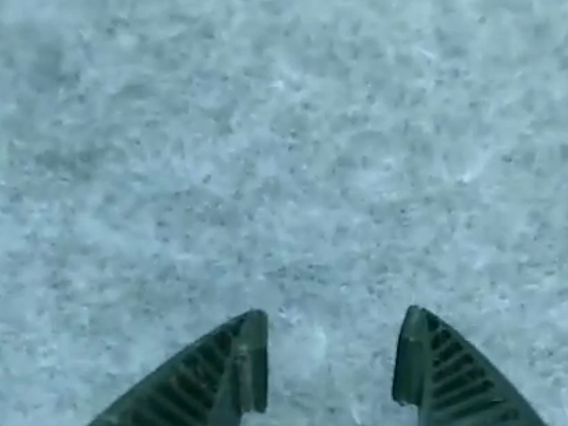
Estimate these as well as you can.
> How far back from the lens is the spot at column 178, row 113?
12.5 cm
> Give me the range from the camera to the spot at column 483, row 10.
12.2 cm
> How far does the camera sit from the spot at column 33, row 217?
12.7 cm
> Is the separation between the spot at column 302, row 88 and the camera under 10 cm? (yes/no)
no
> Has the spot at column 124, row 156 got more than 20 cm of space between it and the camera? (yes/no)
no
